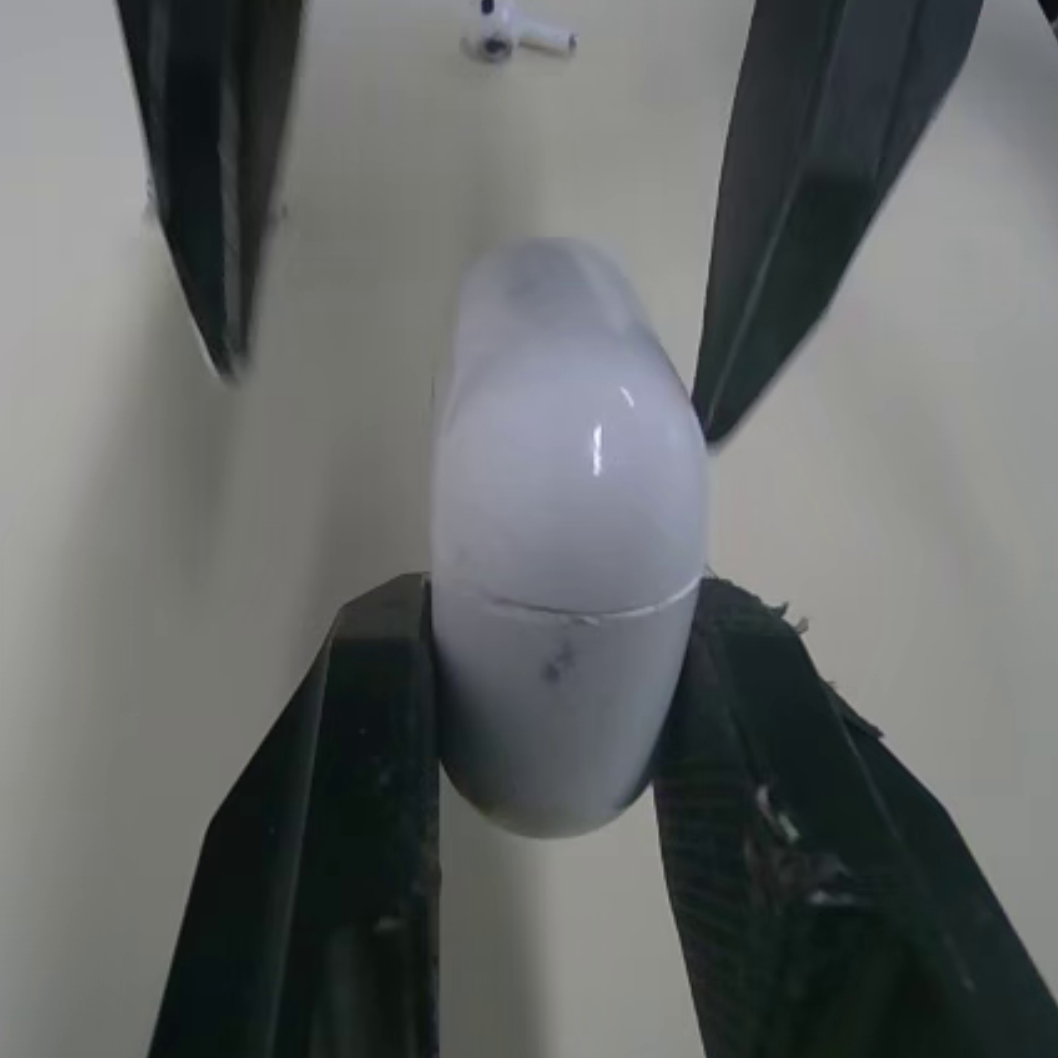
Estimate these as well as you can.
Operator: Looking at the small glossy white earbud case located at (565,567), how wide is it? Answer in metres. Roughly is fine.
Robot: 0.02 m
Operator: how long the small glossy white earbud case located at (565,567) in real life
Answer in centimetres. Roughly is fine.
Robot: 5 cm
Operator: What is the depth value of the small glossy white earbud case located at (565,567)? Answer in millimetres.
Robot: 64 mm
